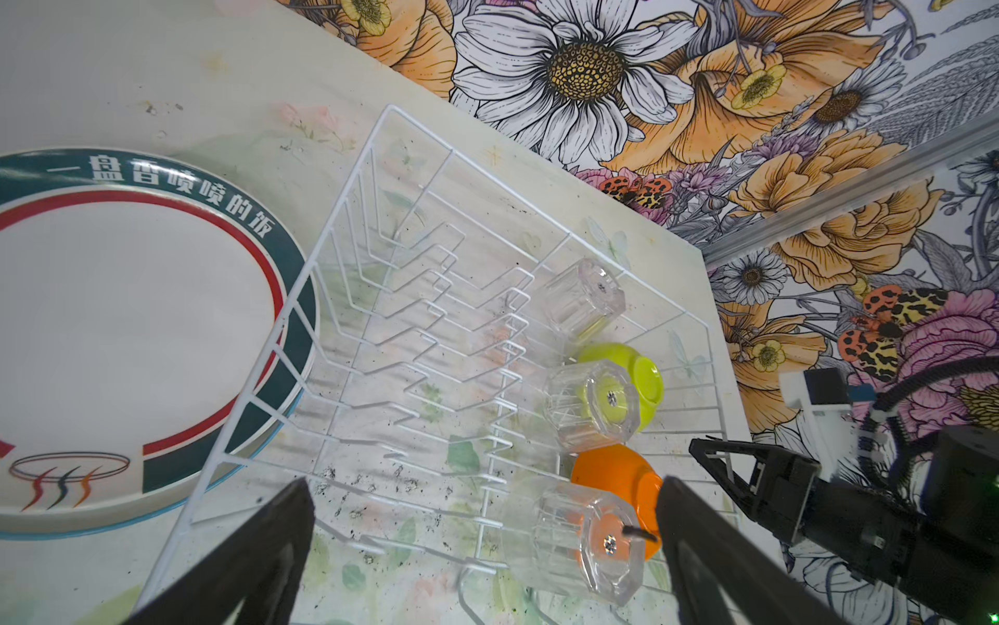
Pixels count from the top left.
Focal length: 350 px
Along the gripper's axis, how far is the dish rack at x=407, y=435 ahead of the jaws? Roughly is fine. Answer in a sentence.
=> The approach depth from the fingertips to the dish rack is about 17 centimeters.
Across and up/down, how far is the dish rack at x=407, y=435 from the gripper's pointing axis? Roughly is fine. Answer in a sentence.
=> The in-plane displacement from the gripper axis to the dish rack at x=407, y=435 amounts to 7 centimeters to the left and 16 centimeters down.
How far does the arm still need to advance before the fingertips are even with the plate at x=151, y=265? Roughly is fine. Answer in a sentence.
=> The forward distance from the fingertips along the tool axis to the plate is 16 centimeters.
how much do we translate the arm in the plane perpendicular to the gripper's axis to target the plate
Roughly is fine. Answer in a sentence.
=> Getting the TCP in line with the plate takes 22 centimeters to the left and 0 centimeters up.
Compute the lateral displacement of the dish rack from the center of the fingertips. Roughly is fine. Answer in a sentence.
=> Measured left/right from the fingertips, the dish rack sits 7 centimeters to the left.
